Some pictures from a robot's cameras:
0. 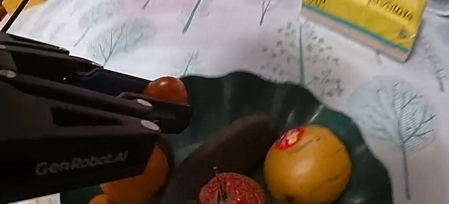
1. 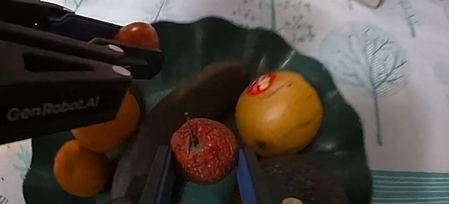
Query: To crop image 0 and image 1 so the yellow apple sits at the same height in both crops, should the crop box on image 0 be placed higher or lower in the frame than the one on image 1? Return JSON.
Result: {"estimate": "lower"}
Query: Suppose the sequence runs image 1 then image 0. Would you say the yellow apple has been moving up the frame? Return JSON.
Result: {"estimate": "no"}
